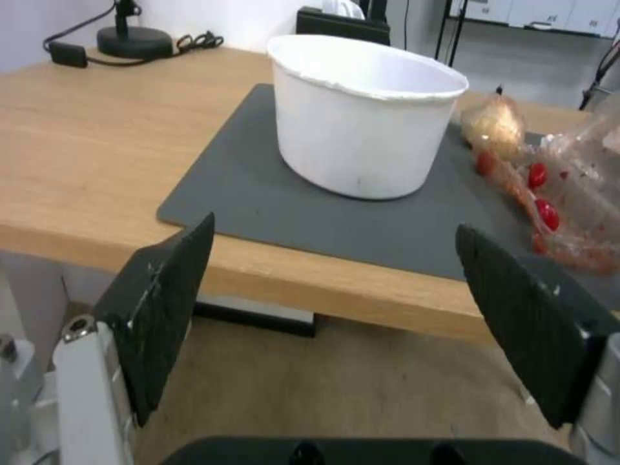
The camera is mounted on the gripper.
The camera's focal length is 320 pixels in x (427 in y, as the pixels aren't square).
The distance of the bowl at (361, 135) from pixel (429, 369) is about 106 cm.
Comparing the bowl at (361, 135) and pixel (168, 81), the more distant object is pixel (168, 81).
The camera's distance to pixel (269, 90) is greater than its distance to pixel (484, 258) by 46 cm.
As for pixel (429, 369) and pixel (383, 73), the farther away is pixel (429, 369).
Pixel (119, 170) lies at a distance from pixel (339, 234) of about 24 cm.
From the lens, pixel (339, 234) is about 30 cm away.
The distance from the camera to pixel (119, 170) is 33 cm.
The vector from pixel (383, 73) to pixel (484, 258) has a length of 38 cm.
